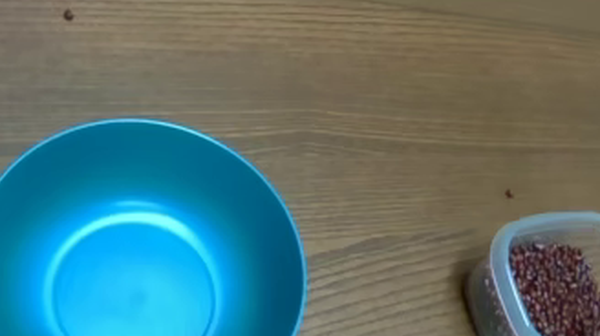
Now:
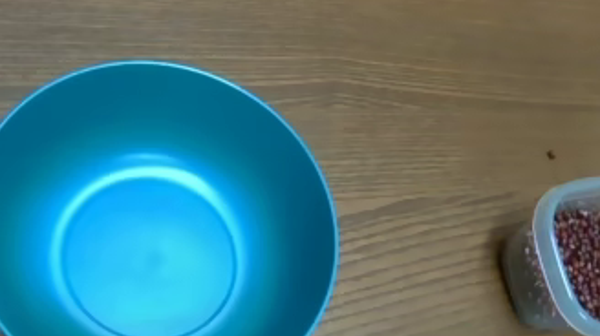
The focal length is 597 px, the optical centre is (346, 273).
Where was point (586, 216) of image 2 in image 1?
[541, 249]
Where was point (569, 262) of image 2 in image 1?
[527, 291]
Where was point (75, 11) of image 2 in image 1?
[65, 74]
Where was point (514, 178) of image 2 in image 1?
[475, 216]
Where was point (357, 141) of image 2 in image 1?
[327, 185]
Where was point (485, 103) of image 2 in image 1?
[446, 148]
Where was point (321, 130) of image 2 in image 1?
[292, 176]
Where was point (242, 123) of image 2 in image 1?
[217, 171]
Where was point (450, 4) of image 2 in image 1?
[411, 59]
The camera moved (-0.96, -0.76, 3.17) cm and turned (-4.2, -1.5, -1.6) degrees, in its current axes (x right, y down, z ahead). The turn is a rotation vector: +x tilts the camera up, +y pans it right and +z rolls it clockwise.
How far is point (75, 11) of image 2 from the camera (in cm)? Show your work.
Same point in image 1: (65, 74)
Lens distortion: small
With the camera's turn undone = (65, 74) rotated by (4.2, 1.5, 1.6) degrees = (83, 19)
Disparity in x = 83 - 75 = 8 px, too small to triangulate
Estimated depth ≈ 39.0 cm
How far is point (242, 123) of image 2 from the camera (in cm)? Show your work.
Same point in image 1: (217, 171)
Lens distortion: small
With the camera's turn undone = (217, 171) rotated by (4.2, 1.5, 1.6) degrees = (235, 123)
Disparity in x = 235 - 242 = -7 px, too small to triangulate
Estimated depth ≈ 31.9 cm
